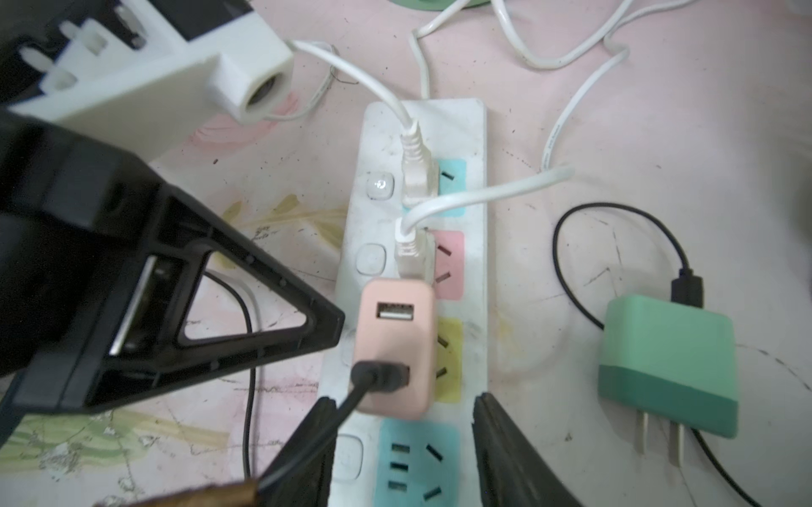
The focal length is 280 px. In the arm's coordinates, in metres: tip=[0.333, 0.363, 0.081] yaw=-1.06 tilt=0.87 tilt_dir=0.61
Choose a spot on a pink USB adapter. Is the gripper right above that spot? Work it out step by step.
Pink USB adapter: pixel (395, 347)
Where the gripper would land: (403, 413)
Gap right in the image ≈ -0.001 m
Gap up in the image ≈ 0.019 m
Image right, in the arm's axes = (cos(yaw), sin(yaw)) = (cos(-1.06), sin(-1.06)) = (0.489, -0.872)
Image up, in the arm's axes = (-sin(yaw), cos(yaw)) = (0.872, 0.489)
Move = gap right * image right + gap up * image up = -0.001 * (0.489, -0.872) + 0.019 * (0.872, 0.489) = (0.016, 0.010) m
New position = tip + move = (0.333, 0.363) + (0.016, 0.010) = (0.349, 0.373) m
Length of the move = sqrt(0.016^2 + 0.010^2) = 0.019 m
Lined up (within 0.02 m)? 0.019 < 0.02, so yes
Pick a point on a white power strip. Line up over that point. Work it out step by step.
White power strip: pixel (477, 263)
Where the gripper would land: (403, 413)
Gap right in the image ≈ 0.033 m
Gap up in the image ≈ 0.059 m
Image right, in the arm's axes = (cos(yaw), sin(yaw)) = (cos(-1.06), sin(-1.06)) = (0.489, -0.872)
Image up, in the arm's axes = (-sin(yaw), cos(yaw)) = (0.872, 0.489)
Move = gap right * image right + gap up * image up = 0.033 * (0.489, -0.872) + 0.059 * (0.872, 0.489) = (0.068, 0.000) m
New position = tip + move = (0.333, 0.363) + (0.068, 0.000) = (0.401, 0.363) m
Length of the move = sqrt(0.068^2 + 0.000^2) = 0.068 m
Lined up already (within 0.02 m)? 0.068 >= 0.02, so no
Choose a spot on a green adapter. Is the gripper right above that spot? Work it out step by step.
Green adapter: pixel (667, 368)
Where the gripper would land: (403, 413)
Gap right in the image ≈ 0.107 m
Gap up in the image ≈ 0.015 m
Image right, in the arm's axes = (cos(yaw), sin(yaw)) = (cos(-1.06), sin(-1.06)) = (0.489, -0.872)
Image up, in the arm's axes = (-sin(yaw), cos(yaw)) = (0.872, 0.489)
Move = gap right * image right + gap up * image up = 0.107 * (0.489, -0.872) + 0.015 * (0.872, 0.489) = (0.065, -0.086) m
New position = tip + move = (0.333, 0.363) + (0.065, -0.086) = (0.398, 0.277) m
Length of the move = sqrt(0.065^2 + (-0.086)^2) = 0.108 m
Lined up (within 0.02 m)? 0.108 >= 0.02, so no
